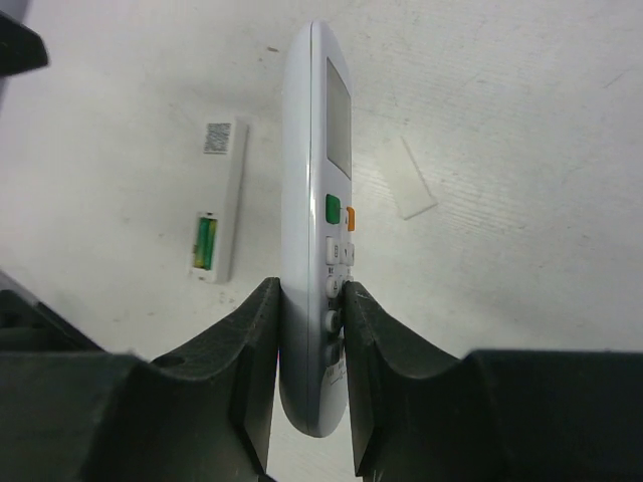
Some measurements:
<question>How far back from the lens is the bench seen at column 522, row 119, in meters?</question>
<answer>0.273 m.</answer>
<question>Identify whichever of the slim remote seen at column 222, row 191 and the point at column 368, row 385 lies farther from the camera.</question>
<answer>The slim remote seen at column 222, row 191.</answer>
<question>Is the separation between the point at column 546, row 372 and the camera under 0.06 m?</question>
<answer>Yes.</answer>
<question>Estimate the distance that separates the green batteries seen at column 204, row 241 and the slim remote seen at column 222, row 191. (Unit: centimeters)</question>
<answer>4.7 cm.</answer>
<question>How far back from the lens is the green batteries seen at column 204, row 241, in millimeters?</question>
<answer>351 mm.</answer>
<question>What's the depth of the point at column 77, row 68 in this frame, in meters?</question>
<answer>0.464 m.</answer>
